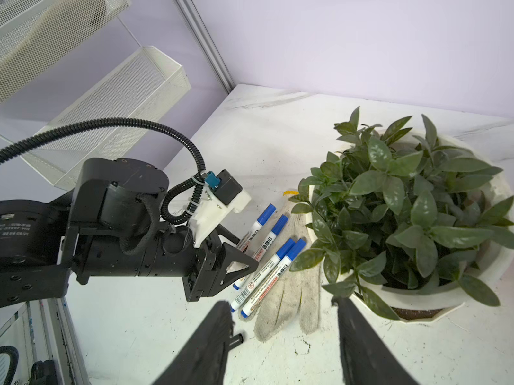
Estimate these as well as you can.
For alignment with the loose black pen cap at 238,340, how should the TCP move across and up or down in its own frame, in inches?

Left by 2 inches and down by 9 inches.

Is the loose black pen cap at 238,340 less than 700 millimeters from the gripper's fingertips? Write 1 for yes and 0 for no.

1

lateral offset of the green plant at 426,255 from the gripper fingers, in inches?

Right by 4 inches.

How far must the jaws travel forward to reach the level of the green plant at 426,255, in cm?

4 centimeters.

